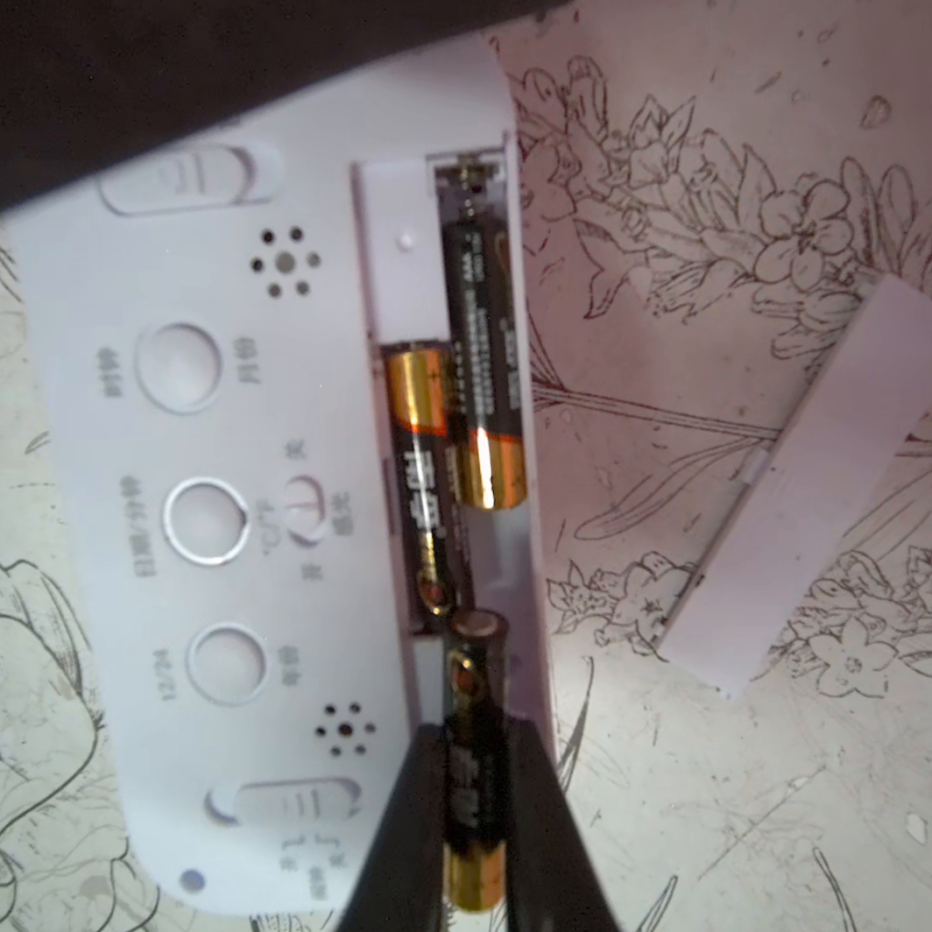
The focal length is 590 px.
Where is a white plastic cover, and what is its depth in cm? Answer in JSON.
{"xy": [822, 491], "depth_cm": 13.5}
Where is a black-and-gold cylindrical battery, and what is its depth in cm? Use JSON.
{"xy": [472, 728], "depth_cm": 8.9}
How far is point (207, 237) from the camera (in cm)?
8.5
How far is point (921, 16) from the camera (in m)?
0.122
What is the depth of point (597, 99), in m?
0.125
